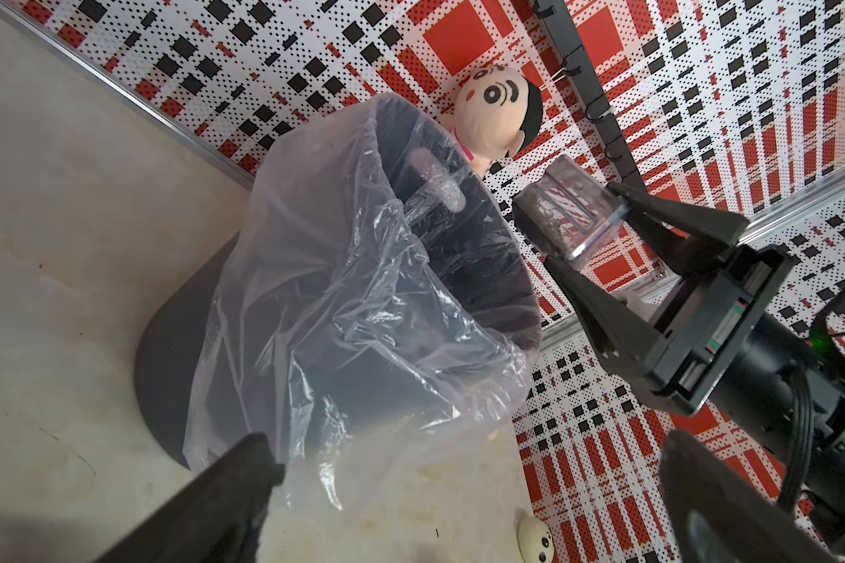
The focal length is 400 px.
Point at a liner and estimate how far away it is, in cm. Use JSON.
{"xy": [357, 306], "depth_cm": 20.1}
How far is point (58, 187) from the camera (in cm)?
35.4
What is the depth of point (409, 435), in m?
0.228
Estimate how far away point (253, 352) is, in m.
0.223
